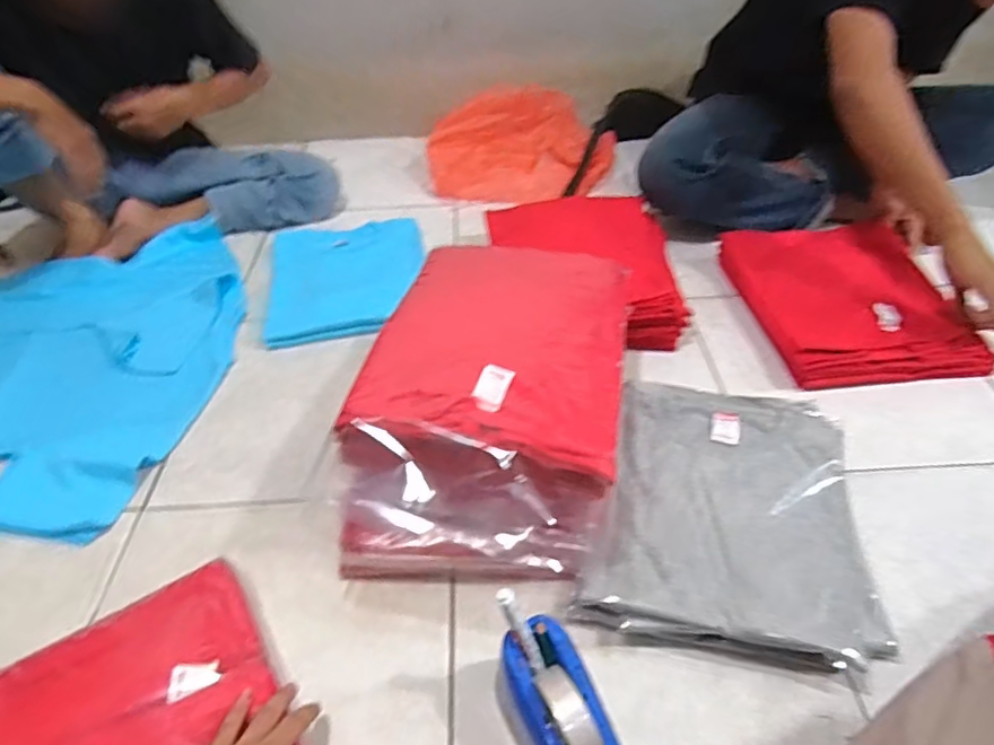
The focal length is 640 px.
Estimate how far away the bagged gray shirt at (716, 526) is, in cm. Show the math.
Edge pixels: (571, 612), (886, 612)
Real span ≈ 37.6 cm
Span in the image = 886 − 571 = 315 px
Depth = focal length × real span ÷ span in the image = 640 × 37.6 ÷ 315 = 76.4 cm
